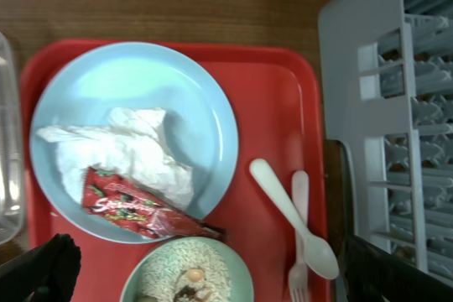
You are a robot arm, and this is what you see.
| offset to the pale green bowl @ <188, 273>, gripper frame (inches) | 0.8 to the left, 6.1 down, 4.7 forward |
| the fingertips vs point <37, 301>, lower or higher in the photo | higher |
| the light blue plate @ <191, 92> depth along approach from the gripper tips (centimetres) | 20.7 |
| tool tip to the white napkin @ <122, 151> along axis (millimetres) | 130 |
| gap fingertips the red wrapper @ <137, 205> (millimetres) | 159 |
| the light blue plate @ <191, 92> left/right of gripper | left |
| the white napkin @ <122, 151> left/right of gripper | left |
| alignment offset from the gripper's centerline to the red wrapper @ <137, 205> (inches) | 2.5 to the left, 3.0 down |
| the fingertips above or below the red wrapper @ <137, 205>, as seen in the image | below |
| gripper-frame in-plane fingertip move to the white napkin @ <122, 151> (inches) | 2.8 to the left, 1.0 down |
